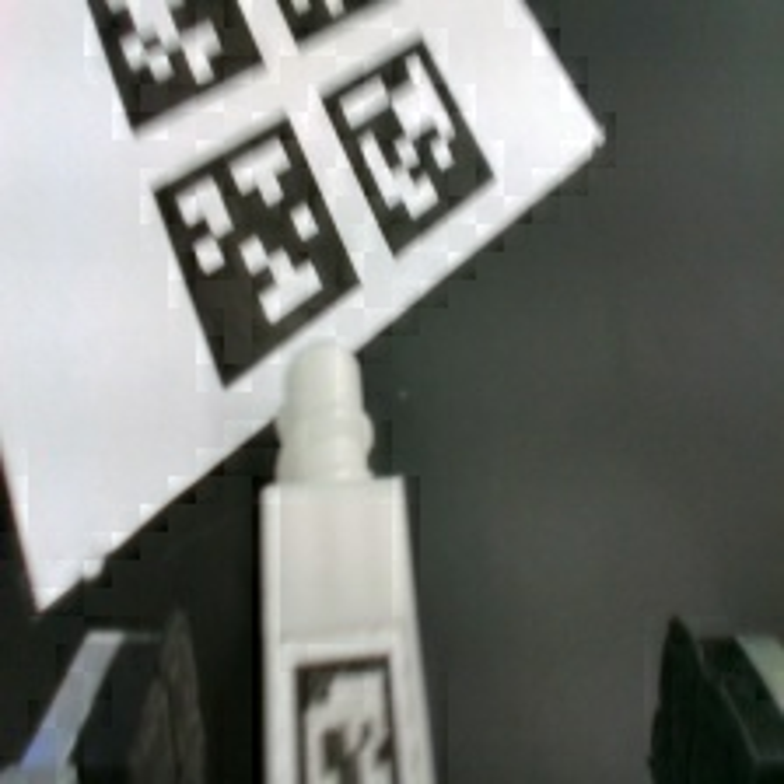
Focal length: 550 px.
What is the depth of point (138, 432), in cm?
14.7
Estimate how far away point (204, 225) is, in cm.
17.2
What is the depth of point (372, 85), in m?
0.21
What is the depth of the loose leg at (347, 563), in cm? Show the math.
Real span ≈ 3.1 cm
Opposite edges: (259, 565), (410, 562)
Span in pixels = √((410 - 259)² + (565 - 562)²) = 151 px
Distance from the camera = focal length × real span / span in pixels = 550 × 3.1 / 151 = 11.3 cm
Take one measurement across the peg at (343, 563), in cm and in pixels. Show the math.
Real span ≈ 2.9 cm
Opposite edges: (262, 566), (406, 562)
Span in pixels = √((406 - 262)² + (566 - 562)²) = 144 px
